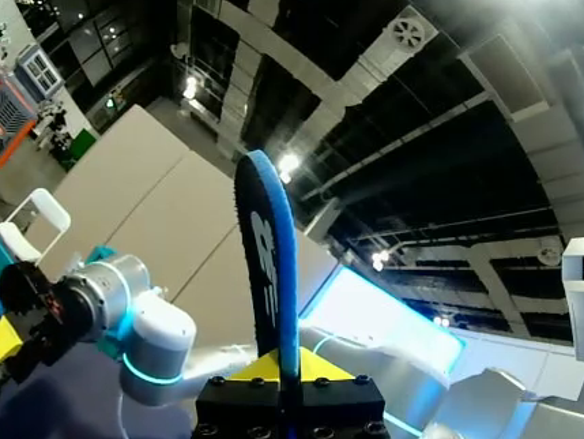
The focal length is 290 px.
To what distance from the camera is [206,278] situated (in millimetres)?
2009

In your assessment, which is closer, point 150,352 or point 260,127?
point 150,352

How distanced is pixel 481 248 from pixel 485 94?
4142 millimetres

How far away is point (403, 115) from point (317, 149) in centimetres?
272.9

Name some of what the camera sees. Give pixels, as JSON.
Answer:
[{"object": "insole", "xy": [266, 259]}]

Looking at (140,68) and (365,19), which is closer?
(365,19)

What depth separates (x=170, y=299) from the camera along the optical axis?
1907 mm

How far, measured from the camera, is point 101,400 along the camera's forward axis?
51.5 centimetres

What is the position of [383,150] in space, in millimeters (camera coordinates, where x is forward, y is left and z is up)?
(6395, -2126, 1631)

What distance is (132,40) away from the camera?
6.408 meters

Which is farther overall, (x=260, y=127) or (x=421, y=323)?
(x=260, y=127)

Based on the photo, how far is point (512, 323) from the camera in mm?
6791

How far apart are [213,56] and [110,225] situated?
22.356 ft

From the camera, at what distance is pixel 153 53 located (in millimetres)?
7604

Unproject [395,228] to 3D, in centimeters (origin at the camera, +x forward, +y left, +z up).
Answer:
(809.2, -303.8, -23.5)

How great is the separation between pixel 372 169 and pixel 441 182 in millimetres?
1837

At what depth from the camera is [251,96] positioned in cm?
743.9

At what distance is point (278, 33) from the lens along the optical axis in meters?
5.332
